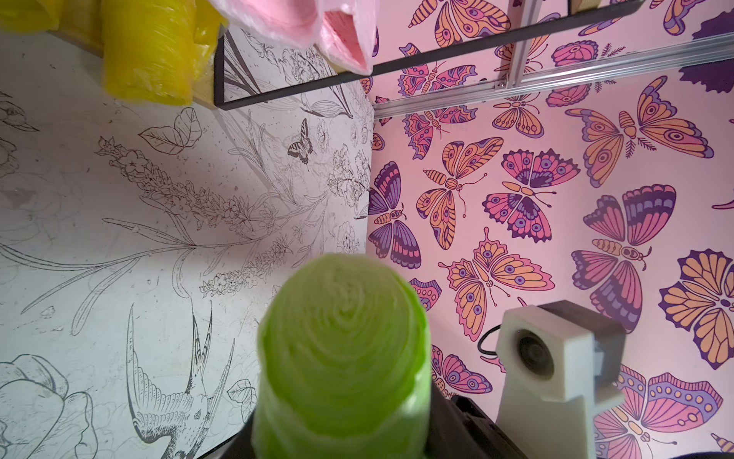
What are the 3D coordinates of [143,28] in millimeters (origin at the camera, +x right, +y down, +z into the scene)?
(-164, -138, 179)

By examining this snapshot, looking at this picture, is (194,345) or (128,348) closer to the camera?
(128,348)

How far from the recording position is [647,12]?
0.575 meters

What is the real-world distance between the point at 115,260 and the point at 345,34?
247 millimetres

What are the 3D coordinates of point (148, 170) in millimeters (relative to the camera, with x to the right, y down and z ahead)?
(-203, -51, 229)

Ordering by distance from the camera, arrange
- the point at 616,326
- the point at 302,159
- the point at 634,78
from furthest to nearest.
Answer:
the point at 634,78, the point at 302,159, the point at 616,326

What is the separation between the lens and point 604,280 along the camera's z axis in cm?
61.8

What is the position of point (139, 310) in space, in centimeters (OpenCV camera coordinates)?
(-20.5, 6.8, 22.3)

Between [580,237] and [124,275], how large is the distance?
84.1cm

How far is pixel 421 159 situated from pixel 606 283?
1.751 ft

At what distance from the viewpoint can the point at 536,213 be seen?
687 millimetres

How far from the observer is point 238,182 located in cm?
32.9

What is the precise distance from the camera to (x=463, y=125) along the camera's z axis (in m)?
0.798

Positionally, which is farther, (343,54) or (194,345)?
(194,345)

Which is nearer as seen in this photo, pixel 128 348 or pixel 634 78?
pixel 128 348

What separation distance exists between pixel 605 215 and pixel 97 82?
89.9 cm

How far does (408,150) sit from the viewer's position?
2.776 feet

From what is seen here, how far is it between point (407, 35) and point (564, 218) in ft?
1.880

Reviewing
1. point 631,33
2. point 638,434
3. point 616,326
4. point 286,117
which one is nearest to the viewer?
point 616,326

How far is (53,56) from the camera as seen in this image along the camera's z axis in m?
0.171

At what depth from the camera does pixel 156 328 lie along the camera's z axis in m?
0.237

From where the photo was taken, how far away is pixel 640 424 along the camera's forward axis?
558mm

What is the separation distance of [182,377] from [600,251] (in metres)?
0.826
